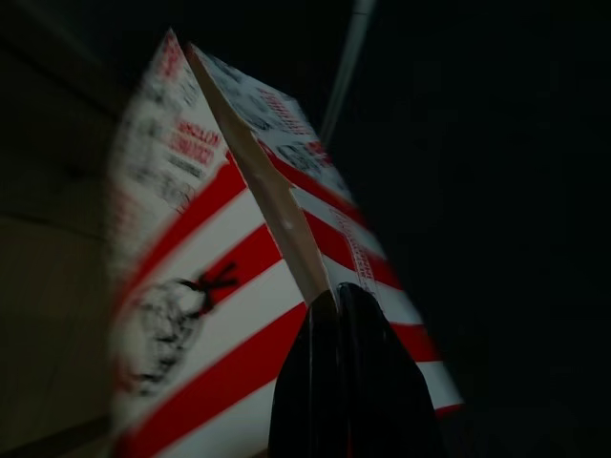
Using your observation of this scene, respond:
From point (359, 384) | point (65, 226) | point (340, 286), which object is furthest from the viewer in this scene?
point (65, 226)

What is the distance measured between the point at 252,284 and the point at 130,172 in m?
0.10

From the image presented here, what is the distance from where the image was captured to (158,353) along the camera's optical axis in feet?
0.48

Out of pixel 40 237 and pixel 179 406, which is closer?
pixel 179 406

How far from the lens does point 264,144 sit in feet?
0.49

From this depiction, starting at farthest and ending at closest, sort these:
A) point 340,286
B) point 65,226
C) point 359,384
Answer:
point 65,226, point 340,286, point 359,384

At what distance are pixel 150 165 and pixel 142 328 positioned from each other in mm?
72

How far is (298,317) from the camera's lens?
112 mm

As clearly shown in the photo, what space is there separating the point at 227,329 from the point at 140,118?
0.12 metres

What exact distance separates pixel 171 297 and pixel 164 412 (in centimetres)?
4.1

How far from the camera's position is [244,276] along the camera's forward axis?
127 millimetres

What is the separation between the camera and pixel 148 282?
16.0cm

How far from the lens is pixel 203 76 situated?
0.545 feet

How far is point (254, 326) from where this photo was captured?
0.12 m

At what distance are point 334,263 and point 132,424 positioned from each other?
0.339 feet

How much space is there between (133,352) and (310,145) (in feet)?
0.41

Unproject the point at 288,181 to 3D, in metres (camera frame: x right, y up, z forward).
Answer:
(-0.007, 0.016, 0.142)

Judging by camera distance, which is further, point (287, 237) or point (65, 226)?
point (65, 226)

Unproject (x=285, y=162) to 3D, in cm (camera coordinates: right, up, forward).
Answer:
(-0.9, 2.5, 15.3)

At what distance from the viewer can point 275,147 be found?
6.11 inches

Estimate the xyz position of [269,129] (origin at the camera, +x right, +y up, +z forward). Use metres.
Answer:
(-0.016, 0.041, 0.165)

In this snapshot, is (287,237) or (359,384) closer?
(359,384)

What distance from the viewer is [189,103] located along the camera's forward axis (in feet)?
0.54
